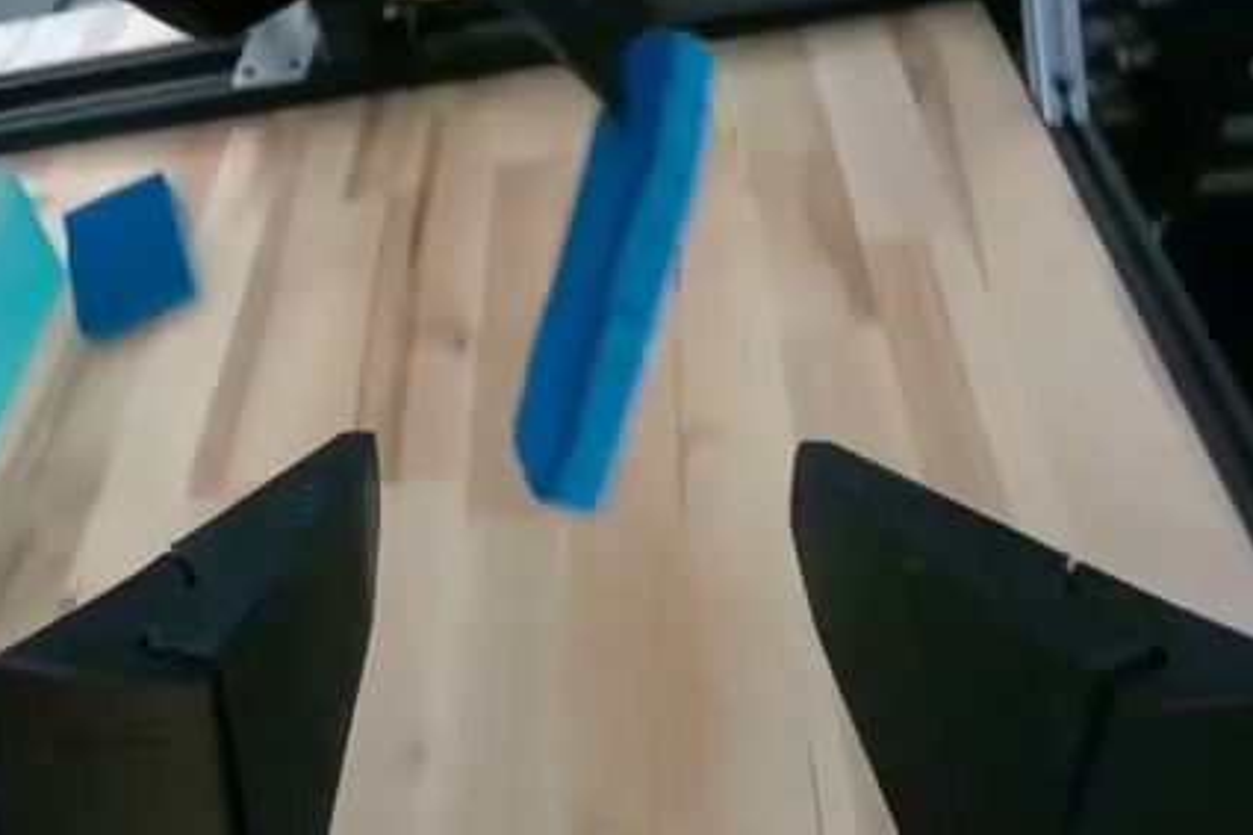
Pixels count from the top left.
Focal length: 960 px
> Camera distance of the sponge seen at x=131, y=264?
Approx. 52.2 cm.
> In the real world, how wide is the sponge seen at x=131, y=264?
Approx. 6.7 cm.
